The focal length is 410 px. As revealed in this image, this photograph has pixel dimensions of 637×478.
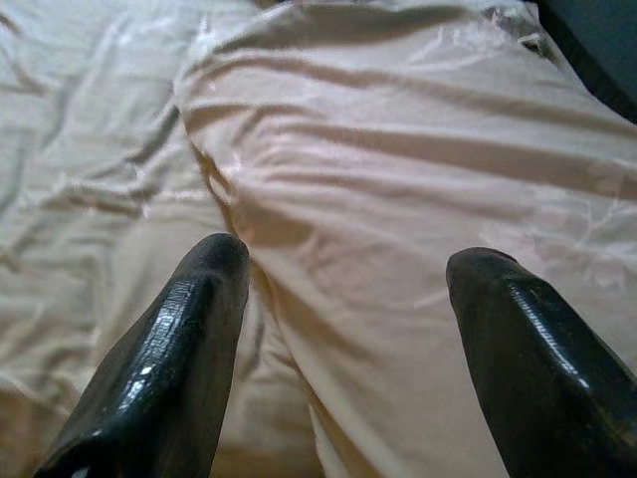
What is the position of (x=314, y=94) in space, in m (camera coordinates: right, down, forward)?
(-0.007, -0.147, 0.409)

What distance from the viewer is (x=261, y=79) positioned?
17.11 inches

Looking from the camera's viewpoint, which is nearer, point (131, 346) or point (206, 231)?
point (131, 346)

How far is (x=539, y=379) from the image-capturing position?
0.064 meters

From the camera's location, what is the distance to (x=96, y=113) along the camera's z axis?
1.777 feet

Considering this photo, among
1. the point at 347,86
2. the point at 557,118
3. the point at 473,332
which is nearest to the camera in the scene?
the point at 473,332

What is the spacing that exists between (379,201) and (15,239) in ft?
1.193

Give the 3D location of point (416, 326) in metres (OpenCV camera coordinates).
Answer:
(0.060, 0.054, 0.250)

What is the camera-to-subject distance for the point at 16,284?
1.205 feet

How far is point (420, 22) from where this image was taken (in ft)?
1.571

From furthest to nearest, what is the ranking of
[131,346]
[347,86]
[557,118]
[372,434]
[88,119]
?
[88,119]
[347,86]
[557,118]
[372,434]
[131,346]

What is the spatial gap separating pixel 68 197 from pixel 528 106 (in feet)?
1.573

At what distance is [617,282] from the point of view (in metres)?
0.257

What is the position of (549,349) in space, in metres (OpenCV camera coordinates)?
(0.036, 0.017, 0.062)

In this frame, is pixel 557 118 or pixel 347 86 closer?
pixel 557 118

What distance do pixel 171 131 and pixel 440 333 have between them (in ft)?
1.433

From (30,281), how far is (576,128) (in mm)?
510

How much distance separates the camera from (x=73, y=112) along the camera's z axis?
1.774 ft

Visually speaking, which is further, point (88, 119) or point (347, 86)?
point (88, 119)

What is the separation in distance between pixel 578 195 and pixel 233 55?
38.3cm

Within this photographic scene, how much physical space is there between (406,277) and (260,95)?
0.848 feet

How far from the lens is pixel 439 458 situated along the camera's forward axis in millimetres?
213

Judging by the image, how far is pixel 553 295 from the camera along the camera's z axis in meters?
0.072
